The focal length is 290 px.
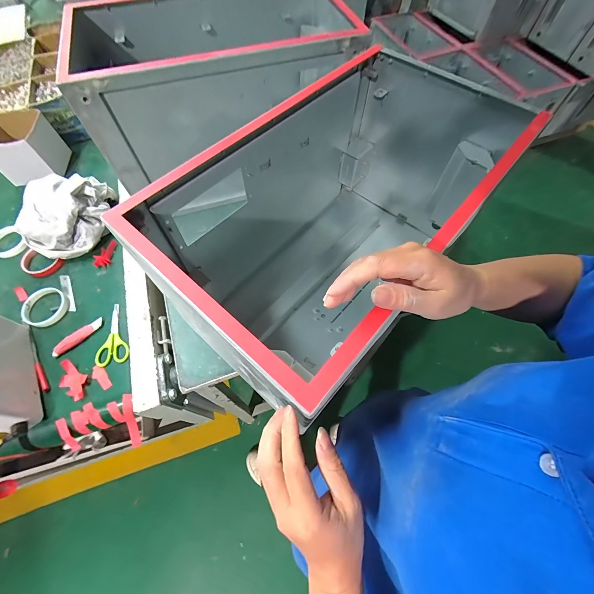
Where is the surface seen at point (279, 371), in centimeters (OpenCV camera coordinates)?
(-1.4, 6.1, 24.1)

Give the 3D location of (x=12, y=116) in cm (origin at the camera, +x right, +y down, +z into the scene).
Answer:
(-74.1, -47.0, 75.8)

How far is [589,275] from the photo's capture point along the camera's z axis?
295mm

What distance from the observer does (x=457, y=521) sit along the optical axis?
0.545 feet

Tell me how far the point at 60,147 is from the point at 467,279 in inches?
41.64

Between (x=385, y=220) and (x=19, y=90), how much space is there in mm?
1074

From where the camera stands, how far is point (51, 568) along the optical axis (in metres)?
0.99

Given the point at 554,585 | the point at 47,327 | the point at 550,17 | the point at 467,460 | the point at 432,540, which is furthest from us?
the point at 550,17

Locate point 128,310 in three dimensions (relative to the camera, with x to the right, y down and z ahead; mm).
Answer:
(-346, 27, 597)

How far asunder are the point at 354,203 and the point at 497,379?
2.018 ft

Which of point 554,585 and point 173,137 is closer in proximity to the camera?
point 554,585

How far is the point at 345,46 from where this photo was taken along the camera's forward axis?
531mm

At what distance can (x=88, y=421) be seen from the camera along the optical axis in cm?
52.3

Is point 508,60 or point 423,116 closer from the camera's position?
point 423,116

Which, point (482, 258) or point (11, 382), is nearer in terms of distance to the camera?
point (11, 382)

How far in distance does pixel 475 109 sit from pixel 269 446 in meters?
0.57

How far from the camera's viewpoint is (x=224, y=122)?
558 millimetres

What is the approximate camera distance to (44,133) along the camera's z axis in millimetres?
762

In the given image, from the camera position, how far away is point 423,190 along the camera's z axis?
0.65 meters

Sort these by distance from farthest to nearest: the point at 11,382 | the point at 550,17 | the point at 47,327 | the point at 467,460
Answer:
the point at 550,17, the point at 47,327, the point at 11,382, the point at 467,460

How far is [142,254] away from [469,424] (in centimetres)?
31.9

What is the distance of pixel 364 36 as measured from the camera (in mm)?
526

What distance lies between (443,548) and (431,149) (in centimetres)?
63.0
